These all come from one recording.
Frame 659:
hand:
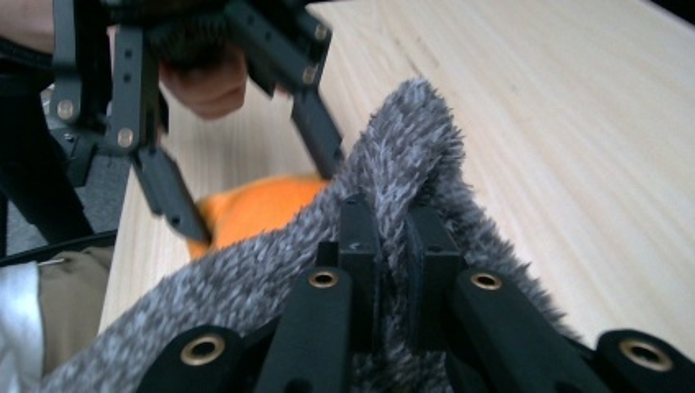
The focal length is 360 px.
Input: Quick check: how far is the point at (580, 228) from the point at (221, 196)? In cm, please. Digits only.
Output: 23.2
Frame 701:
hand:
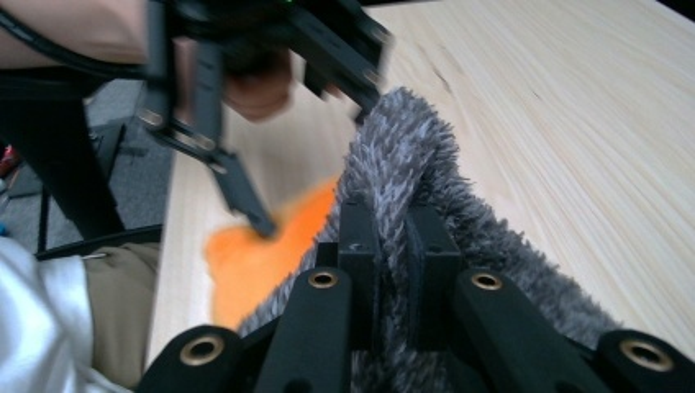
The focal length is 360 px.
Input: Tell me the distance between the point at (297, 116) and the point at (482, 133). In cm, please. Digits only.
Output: 16.9
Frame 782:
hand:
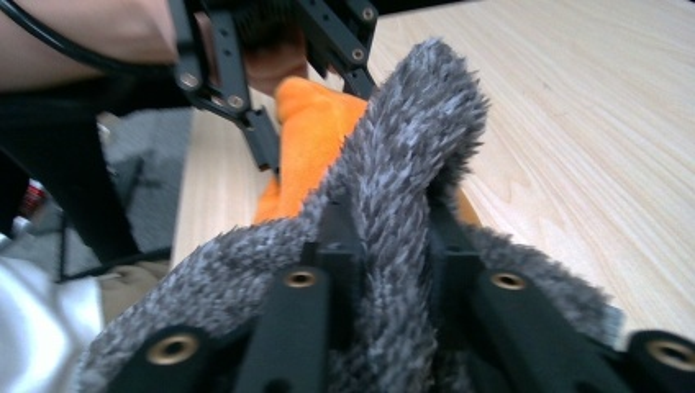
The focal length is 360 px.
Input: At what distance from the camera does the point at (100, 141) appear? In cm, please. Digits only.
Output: 38.4
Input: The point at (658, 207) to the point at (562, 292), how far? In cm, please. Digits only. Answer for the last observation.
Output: 21.3
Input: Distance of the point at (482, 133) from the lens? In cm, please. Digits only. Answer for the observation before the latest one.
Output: 31.6
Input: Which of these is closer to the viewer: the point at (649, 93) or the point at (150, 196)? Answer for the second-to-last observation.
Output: point at (649, 93)
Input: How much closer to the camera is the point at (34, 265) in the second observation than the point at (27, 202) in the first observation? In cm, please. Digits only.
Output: 10.0
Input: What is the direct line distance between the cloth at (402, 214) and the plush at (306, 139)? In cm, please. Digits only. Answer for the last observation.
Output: 6.0
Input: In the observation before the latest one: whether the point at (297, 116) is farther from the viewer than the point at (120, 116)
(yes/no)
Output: no
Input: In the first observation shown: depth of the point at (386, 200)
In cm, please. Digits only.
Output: 8.7
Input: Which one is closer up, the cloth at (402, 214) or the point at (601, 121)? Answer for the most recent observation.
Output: cloth at (402, 214)
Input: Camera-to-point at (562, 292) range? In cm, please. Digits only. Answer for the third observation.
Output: 8.8
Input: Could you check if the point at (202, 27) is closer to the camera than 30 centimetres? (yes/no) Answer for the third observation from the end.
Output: yes
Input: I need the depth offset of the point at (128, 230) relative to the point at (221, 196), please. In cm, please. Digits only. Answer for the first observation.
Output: 10.5
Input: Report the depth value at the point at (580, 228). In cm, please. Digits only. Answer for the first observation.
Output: 24.0
